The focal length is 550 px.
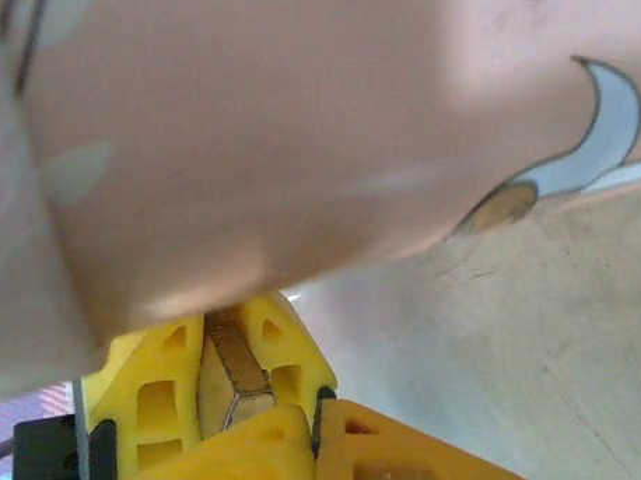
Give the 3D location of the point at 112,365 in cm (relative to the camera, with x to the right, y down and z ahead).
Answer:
(-4.7, 2.9, 12.4)

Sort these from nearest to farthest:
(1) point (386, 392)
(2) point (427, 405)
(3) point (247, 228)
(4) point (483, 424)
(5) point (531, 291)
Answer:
1. (3) point (247, 228)
2. (5) point (531, 291)
3. (4) point (483, 424)
4. (2) point (427, 405)
5. (1) point (386, 392)

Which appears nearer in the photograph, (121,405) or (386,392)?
(121,405)

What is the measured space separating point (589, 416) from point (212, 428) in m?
0.079

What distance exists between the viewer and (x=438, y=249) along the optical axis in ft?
0.486

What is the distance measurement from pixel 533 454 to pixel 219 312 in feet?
0.273

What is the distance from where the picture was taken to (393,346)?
200 mm

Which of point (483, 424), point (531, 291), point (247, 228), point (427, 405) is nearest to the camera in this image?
point (247, 228)

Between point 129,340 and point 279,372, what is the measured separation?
0.127ft

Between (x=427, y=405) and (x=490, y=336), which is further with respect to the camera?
(x=427, y=405)

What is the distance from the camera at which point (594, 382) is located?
0.107 metres

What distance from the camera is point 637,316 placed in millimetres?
92

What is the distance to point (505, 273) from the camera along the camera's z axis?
0.123 metres

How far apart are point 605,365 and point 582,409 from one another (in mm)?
15

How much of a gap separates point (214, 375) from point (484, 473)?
0.072 metres

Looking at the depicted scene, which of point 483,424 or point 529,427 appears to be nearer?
point 529,427

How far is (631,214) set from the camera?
0.088 metres

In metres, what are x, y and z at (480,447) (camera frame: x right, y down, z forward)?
(0.045, 0.059, 0.158)

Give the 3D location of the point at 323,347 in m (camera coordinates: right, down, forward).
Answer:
(0.002, 0.057, 0.294)

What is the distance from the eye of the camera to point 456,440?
6.79 inches

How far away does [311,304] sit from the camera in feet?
0.961

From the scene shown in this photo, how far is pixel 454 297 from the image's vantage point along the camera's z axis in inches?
5.84

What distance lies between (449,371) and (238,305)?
0.068m
